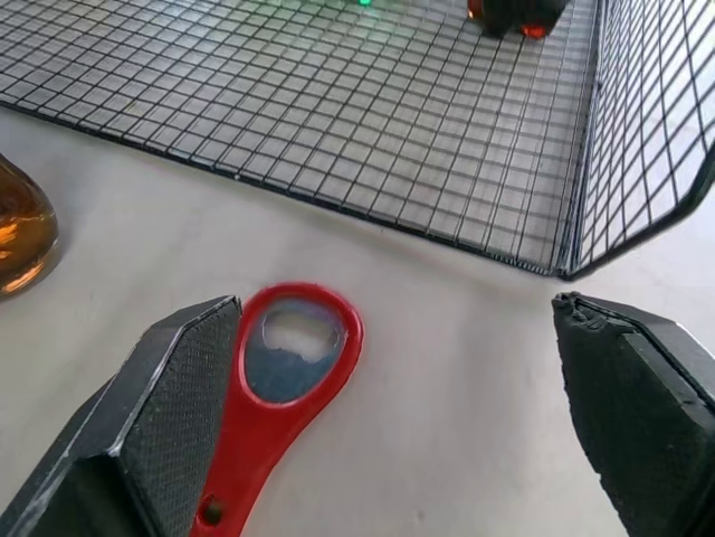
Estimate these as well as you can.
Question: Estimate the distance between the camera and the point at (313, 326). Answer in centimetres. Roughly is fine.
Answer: 16 centimetres

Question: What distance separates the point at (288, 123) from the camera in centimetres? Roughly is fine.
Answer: 22 centimetres

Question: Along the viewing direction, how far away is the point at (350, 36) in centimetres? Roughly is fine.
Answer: 26 centimetres

